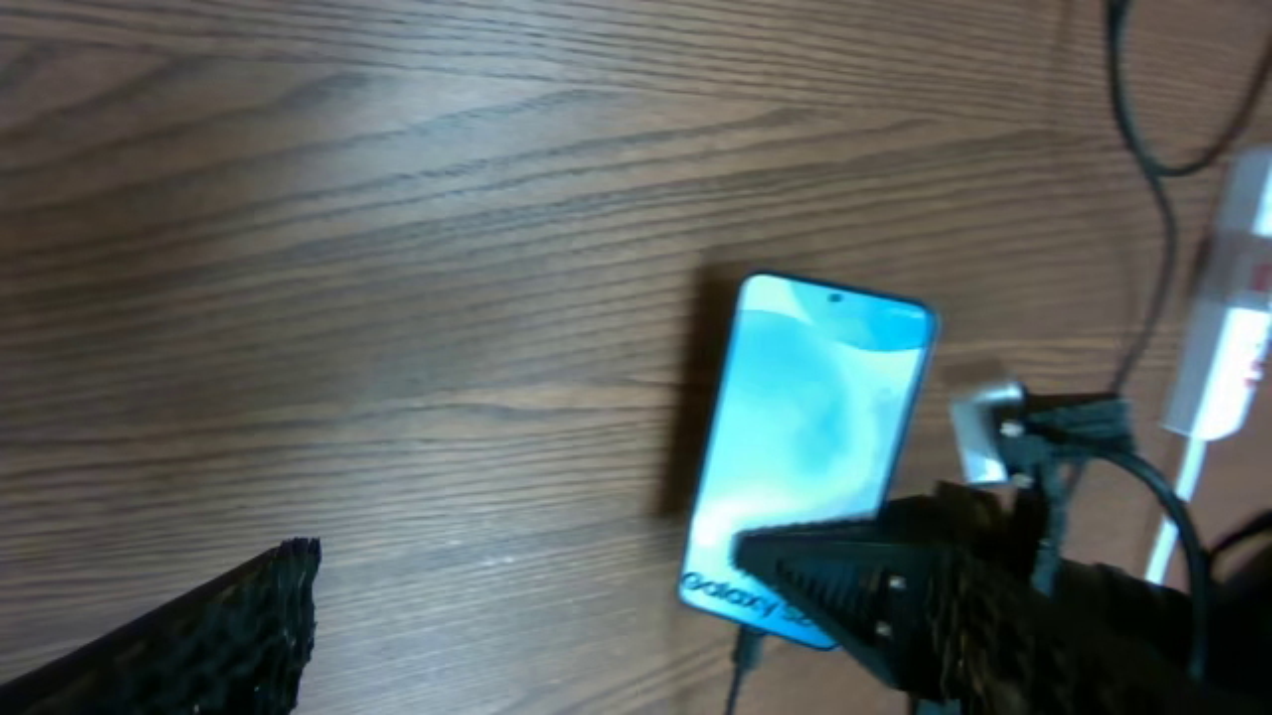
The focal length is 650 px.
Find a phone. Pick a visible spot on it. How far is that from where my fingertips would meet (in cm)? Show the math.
Where the fingertips would meet: at (631, 587), depth ≈ 9.5 cm
Phone: at (827, 340), depth ≈ 26.3 cm
Forward = object depth - fingertip depth = 26.3 - 9.5 = 16.8 cm
Right of the fingertips ≈ 7.8 cm
Down from the fingertips ≈ -4.1 cm
Total distance = √(forward² + right² + down²) = √(16.8² + 7.8² + (-4.1)²) = 19.0 cm
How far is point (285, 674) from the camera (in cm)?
8.6
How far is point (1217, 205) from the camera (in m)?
0.437
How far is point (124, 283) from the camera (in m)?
0.210
